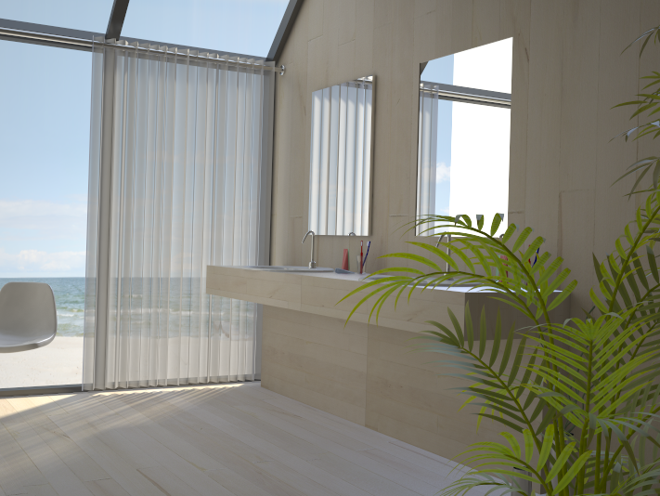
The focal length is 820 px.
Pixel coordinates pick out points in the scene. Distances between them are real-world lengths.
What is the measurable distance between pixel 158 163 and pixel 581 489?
381 centimetres

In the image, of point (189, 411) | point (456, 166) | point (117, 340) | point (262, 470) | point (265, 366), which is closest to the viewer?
point (262, 470)

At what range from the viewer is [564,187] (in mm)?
3293

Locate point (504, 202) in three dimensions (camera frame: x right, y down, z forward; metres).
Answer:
(0.75, -0.20, 3.59)

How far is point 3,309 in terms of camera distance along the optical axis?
436 centimetres

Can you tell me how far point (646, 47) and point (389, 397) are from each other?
6.51 ft

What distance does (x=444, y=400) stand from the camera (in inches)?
145

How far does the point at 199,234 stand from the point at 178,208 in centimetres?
21

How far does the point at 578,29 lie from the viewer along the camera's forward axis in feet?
10.6

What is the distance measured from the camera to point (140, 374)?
4.96 meters

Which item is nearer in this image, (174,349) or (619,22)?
(619,22)

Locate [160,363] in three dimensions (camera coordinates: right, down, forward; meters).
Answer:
(-1.04, 0.71, 5.02)

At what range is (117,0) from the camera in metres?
4.71

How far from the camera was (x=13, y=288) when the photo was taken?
14.4 ft

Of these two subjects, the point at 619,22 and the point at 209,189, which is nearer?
the point at 619,22

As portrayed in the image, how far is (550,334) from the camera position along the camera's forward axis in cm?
149

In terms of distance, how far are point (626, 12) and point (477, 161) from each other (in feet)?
3.06

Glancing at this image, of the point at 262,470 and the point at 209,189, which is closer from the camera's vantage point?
the point at 262,470

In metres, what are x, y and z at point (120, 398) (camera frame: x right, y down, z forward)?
(-1.22, 0.87, 4.73)

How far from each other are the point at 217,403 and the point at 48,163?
10894mm

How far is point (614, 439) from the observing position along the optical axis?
3.07 metres

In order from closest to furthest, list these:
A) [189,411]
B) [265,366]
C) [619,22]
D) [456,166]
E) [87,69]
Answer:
[619,22], [456,166], [189,411], [265,366], [87,69]

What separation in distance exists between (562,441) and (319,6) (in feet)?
12.6
